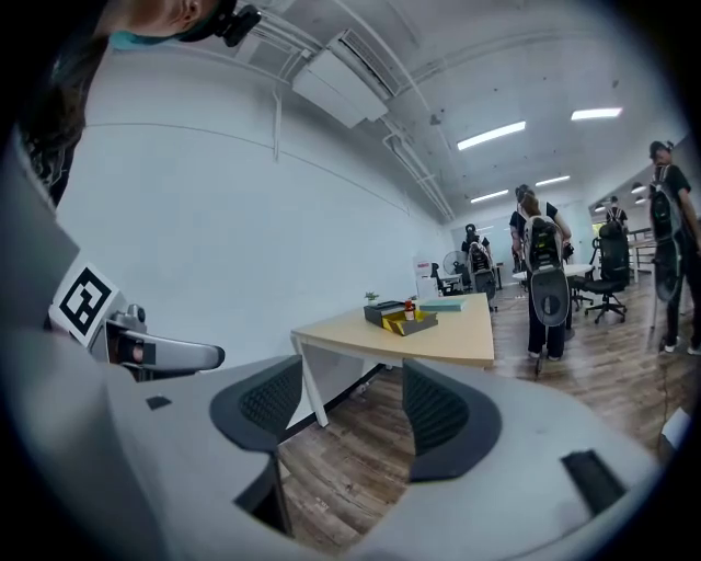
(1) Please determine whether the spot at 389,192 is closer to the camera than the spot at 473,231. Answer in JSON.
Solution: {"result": false}
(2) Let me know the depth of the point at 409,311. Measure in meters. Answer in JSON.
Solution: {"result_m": 0.76}
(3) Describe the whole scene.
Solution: A wide fisheye view shows a bright indoor room with white walls and a wood-look floor. A light wooden table with a few items on it stands beyond the gripper. Several people wearing gear on their backs stand further back, near office chairs and other tables.
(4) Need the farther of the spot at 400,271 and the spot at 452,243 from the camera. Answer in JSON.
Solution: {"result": "spot at 452,243"}
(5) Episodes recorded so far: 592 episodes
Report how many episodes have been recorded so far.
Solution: 592 episodes
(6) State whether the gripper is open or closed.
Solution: The gripper is open, with a wide gap between its two jaws.
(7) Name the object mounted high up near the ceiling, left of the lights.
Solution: A white air conditioning unit
